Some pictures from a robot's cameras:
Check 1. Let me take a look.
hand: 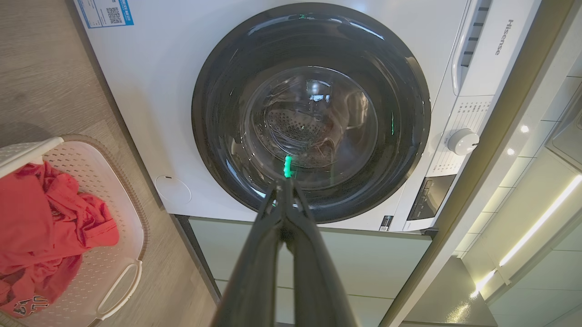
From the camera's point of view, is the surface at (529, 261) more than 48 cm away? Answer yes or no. Yes
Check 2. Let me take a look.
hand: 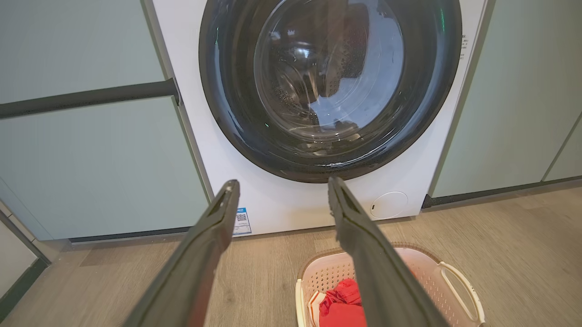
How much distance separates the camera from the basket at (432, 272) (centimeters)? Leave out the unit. 45.2
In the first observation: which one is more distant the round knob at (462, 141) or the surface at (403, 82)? round knob at (462, 141)
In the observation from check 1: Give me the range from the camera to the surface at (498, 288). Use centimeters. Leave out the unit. 107.8
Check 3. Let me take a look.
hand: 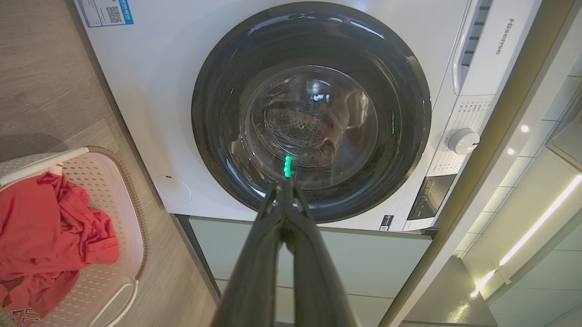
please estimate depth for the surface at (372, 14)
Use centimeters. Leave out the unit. 34.5
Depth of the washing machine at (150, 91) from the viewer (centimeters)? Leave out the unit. 48.1
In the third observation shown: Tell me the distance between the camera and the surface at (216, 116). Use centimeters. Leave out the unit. 45.9
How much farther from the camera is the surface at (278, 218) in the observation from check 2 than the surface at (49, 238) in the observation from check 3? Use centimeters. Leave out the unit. 30.6
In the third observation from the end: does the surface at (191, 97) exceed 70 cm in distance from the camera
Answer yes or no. No
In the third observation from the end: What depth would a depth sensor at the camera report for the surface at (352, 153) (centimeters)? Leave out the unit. 49.8
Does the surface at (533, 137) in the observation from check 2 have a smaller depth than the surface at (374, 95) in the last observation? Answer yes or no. No
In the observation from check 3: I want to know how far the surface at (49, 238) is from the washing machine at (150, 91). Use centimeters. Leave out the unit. 32.3
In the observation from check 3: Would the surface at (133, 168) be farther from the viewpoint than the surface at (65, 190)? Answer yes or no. Yes
